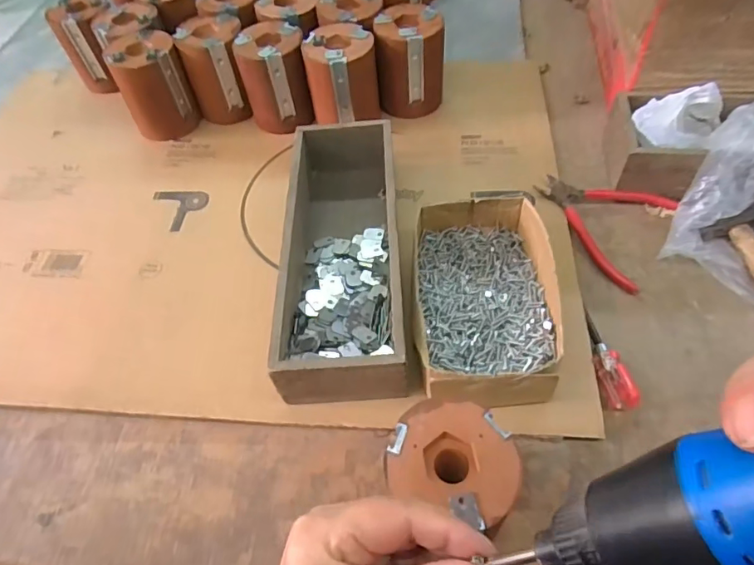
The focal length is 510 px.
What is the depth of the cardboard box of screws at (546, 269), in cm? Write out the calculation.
Edge pixels: (487, 198), (488, 407)
Real span ≈ 17.8 cm
Apparent span = √((488 − 487)² + (407 − 198)²) = 209 px
Distance from the camera = focal length × real span ÷ apparent span = 510 × 17.8 ÷ 209 = 43.4 cm
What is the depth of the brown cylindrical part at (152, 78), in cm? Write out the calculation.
Edge pixels: (134, 32), (175, 140)
Real span ≈ 13.9 cm
Apparent span = √((175 − 134)² + (140 − 32)²) = 116 px
Distance from the camera = focal length × real span ÷ apparent span = 510 × 13.9 ÷ 116 = 61.1 cm
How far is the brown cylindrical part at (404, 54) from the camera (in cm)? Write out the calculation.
Edge pixels: (406, 3), (417, 117)
Real span ≈ 13.5 cm
Apparent span = √((417 − 406)² + (117 − 3)²) = 115 px
Distance from the camera = focal length × real span ÷ apparent span = 510 × 13.5 ÷ 115 = 59.9 cm
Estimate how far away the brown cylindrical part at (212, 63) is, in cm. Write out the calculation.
Edge pixels: (207, 15), (221, 124)
Real span ≈ 13.5 cm
Apparent span = √((221 − 207)² + (124 − 15)²) = 110 px
Distance from the camera = focal length × real span ÷ apparent span = 510 × 13.5 ÷ 110 = 62.6 cm
